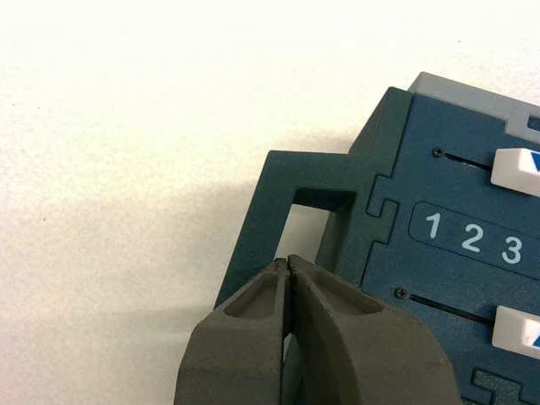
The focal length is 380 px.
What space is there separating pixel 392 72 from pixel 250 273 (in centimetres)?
17.5

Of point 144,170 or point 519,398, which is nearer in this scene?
point 519,398

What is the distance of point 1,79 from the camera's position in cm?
24.4

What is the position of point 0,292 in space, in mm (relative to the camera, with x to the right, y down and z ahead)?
(-158, 53, 218)

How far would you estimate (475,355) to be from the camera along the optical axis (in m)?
0.135

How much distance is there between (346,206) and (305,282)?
0.053 metres

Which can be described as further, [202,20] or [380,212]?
[202,20]

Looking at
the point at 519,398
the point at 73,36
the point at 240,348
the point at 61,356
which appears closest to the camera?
the point at 240,348

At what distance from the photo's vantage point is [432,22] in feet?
0.832

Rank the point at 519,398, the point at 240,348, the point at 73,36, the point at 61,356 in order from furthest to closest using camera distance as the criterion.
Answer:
the point at 73,36 → the point at 61,356 → the point at 519,398 → the point at 240,348

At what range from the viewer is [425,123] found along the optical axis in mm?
151

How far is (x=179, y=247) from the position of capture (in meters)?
0.224

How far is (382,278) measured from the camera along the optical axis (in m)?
0.139

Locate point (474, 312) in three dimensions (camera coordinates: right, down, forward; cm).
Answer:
(7.4, 4.0, 13.8)

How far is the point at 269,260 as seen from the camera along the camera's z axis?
14.1 centimetres

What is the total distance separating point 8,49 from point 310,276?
26.0 cm

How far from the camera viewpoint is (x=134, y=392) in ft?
0.684

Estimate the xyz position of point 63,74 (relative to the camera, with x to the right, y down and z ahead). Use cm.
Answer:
(-13.4, -8.4, 24.5)

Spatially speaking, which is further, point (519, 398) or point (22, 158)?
point (22, 158)

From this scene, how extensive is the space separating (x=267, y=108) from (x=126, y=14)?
117mm

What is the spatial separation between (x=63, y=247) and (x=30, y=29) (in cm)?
15.1

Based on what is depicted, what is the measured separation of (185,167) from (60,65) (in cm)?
11.0

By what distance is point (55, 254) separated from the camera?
0.730ft
